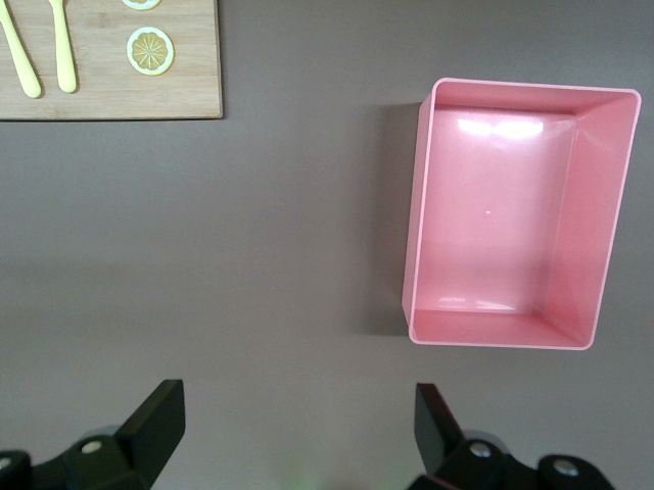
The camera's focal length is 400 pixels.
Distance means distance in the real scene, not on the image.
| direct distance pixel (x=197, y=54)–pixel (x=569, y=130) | 0.52 m. |
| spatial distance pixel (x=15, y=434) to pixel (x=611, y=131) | 0.98 m. |
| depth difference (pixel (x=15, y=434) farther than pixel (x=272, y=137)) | 0.09 m. |
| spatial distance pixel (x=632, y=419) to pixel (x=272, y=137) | 0.72 m. |
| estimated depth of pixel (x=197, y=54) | 0.51 m. |
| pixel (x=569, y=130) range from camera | 0.55 m. |
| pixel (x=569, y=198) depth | 0.56 m. |
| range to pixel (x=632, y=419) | 0.64 m. |
